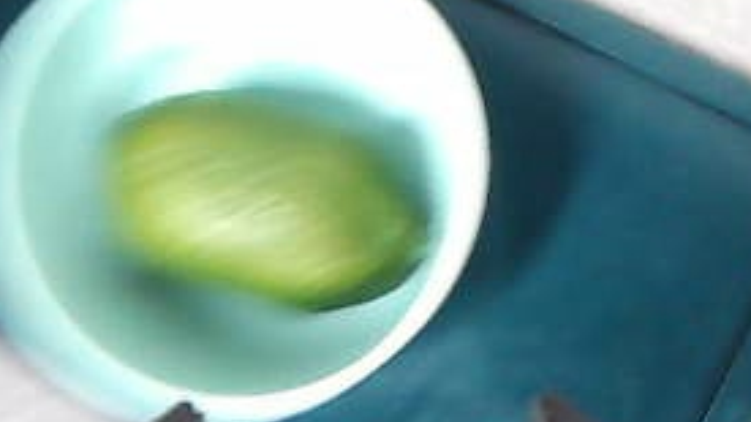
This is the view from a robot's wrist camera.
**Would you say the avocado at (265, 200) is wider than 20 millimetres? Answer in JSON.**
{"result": true}

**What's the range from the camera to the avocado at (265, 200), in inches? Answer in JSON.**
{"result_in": 11.3}

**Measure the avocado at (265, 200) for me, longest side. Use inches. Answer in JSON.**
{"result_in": 3.2}

